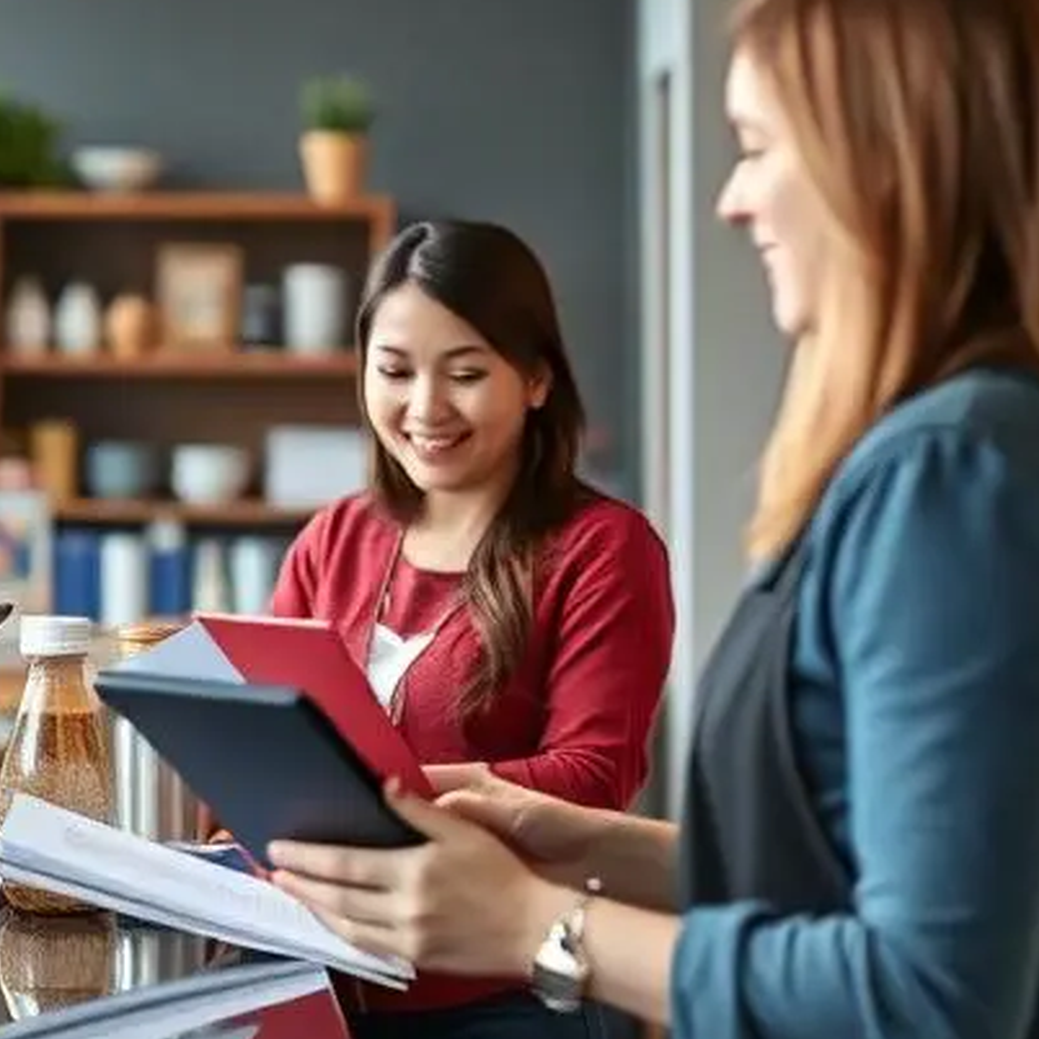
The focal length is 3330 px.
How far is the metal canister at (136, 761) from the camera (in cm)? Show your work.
Edge pixels: (149, 621), (162, 842)
True size ≈ 21.9 cm
Apparent size = sqrt((162 - 149)^2 + (842 - 621)^2) = 221 px
Distance from the camera = focal length * true size / apparent size = 3330 * 21.9 / 221 = 330.0 cm
